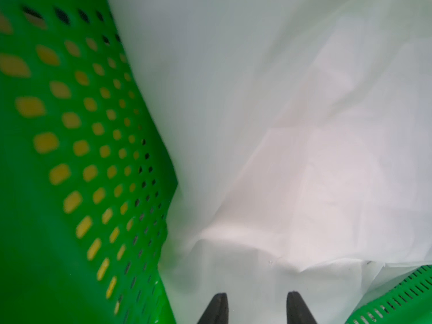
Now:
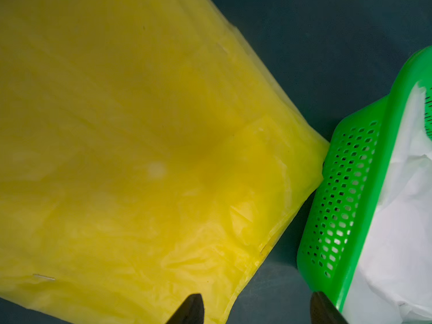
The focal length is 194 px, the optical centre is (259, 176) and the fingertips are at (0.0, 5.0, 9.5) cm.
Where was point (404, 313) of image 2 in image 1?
[370, 278]
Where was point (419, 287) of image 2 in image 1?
[395, 245]
